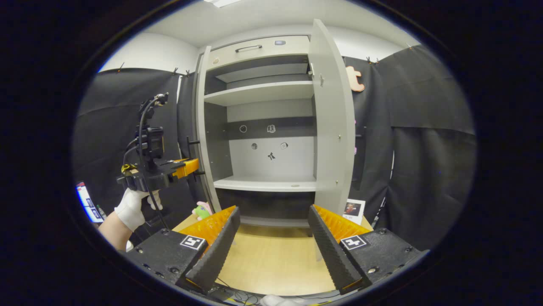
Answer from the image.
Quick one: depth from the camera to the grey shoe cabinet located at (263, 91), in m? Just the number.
0.493
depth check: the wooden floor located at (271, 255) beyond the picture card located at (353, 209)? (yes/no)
no
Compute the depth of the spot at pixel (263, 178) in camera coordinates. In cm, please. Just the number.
74.3
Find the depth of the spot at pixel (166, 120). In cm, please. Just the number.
81.8
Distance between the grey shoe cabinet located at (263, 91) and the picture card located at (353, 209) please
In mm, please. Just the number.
840
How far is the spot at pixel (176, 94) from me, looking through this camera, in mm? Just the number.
834
